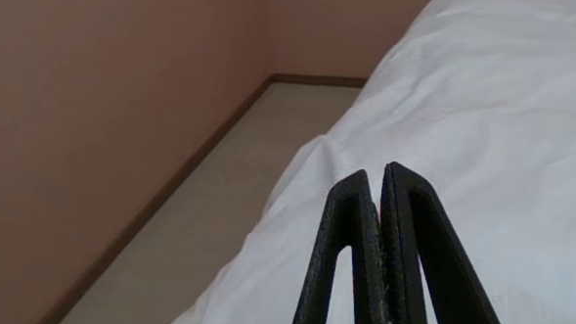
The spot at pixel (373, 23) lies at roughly nine feet from the camera.
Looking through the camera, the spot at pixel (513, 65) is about four feet away.
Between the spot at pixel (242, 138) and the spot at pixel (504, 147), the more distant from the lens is the spot at pixel (242, 138).
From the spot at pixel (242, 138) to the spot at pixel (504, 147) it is six feet.
